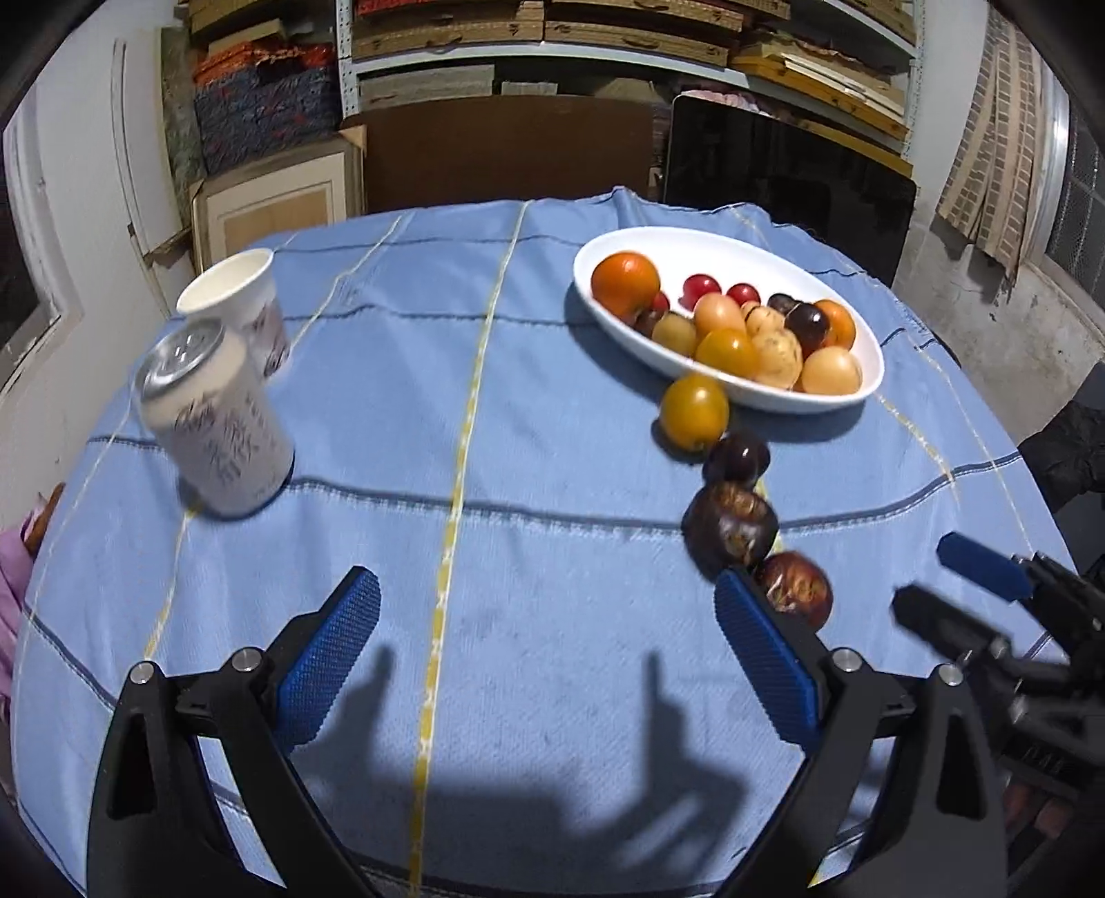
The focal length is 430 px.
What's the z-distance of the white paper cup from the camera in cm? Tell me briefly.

That's 18.8 centimeters.

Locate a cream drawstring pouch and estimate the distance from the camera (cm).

I can't find the cream drawstring pouch in this picture.

